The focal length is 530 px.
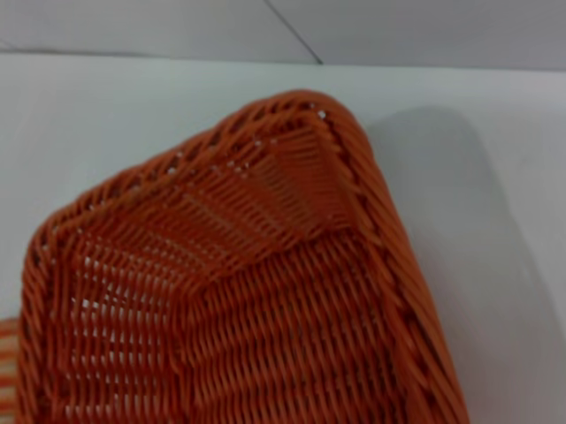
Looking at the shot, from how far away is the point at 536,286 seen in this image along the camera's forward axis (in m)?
0.253

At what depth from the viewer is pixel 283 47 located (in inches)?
13.66

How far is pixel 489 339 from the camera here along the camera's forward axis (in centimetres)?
25.6

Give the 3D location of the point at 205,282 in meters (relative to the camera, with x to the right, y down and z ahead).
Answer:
(-0.054, 0.045, 0.348)

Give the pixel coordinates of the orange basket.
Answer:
(266,203)

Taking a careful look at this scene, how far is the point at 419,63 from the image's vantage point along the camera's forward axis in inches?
12.32

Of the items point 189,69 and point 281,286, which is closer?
point 281,286

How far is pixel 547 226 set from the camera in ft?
0.848

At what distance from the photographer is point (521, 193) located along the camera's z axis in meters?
0.269

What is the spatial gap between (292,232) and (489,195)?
112mm

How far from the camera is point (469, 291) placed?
267mm

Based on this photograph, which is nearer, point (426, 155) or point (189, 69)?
point (426, 155)

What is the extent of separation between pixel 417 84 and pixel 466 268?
11.5 centimetres

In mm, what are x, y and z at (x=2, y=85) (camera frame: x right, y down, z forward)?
(-304, -136, 573)

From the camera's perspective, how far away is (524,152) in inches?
10.79

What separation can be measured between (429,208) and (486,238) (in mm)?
34

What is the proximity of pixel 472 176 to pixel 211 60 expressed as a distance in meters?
0.224
